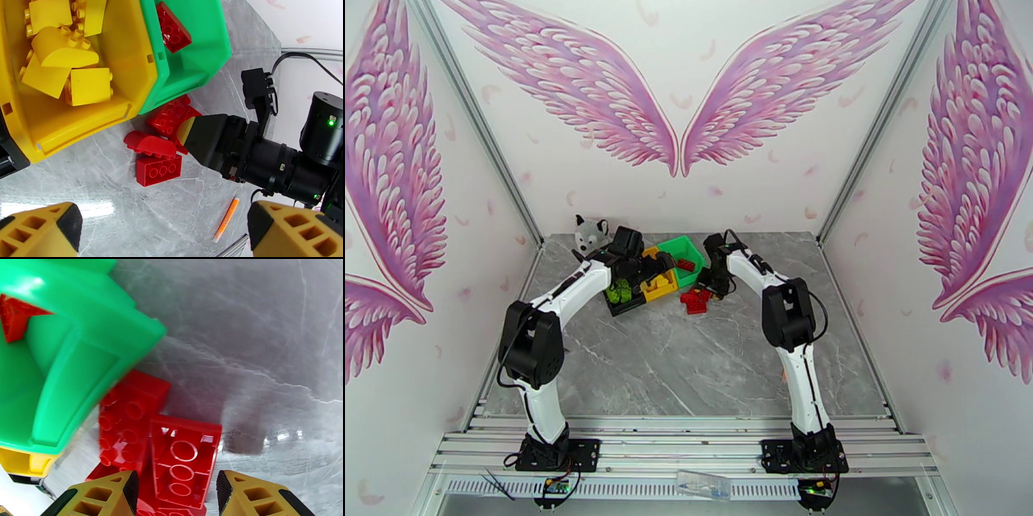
Input: Say the move that gets the fingers lined up with the lone red brick seen at column 173, row 26.
Output: 0.7 cm to the right; 7.6 cm up.
Input: Suppose you drive the end effector forward by 30 cm. Would you still come up short of the lone red brick seen at column 173, row 26? (yes/no)
Output: No.
